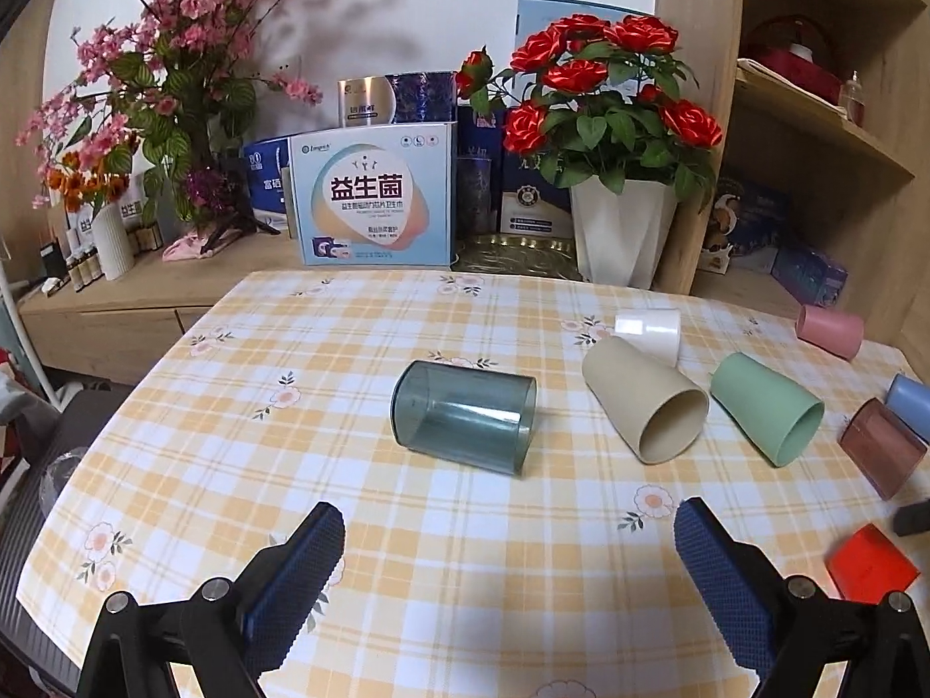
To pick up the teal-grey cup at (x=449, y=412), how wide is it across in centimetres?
6.5 centimeters

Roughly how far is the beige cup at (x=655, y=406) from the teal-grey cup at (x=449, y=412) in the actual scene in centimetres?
14.3 centimeters

